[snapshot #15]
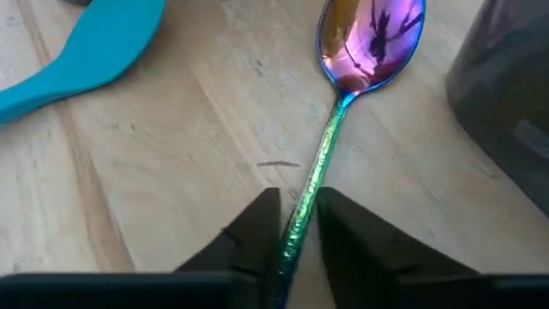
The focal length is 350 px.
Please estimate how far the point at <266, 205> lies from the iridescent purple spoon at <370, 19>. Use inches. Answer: 2.8
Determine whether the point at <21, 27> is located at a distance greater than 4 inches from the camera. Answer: Yes
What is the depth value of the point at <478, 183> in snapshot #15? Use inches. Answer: 4.0
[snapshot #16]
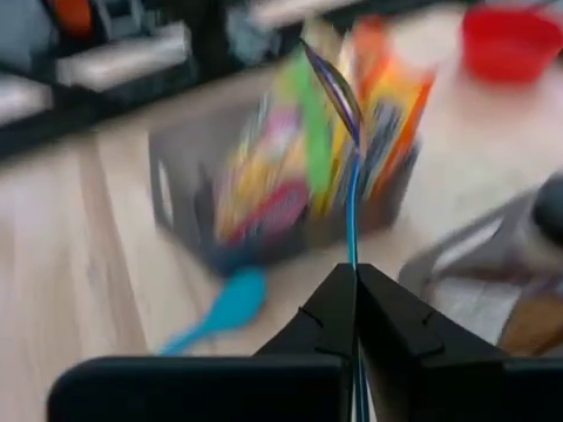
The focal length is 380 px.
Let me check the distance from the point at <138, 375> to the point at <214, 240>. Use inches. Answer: 10.0
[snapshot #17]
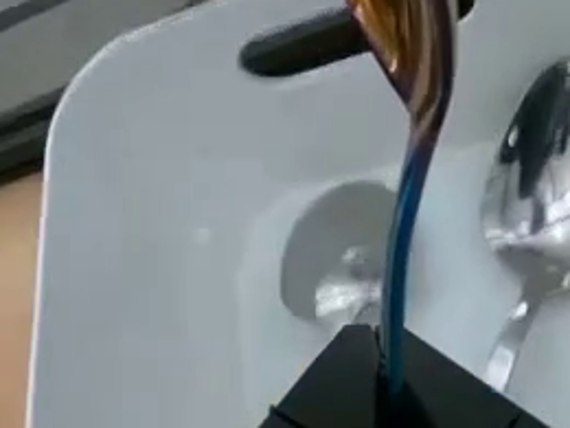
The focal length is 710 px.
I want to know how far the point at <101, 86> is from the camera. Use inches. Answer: 6.4
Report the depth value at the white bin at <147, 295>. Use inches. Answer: 6.8
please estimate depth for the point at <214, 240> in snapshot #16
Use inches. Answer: 11.3
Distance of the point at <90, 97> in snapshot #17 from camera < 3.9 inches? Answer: No
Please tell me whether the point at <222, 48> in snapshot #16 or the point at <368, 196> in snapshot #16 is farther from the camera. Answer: point at <222, 48> in snapshot #16
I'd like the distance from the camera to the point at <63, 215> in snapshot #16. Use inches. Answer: 15.6
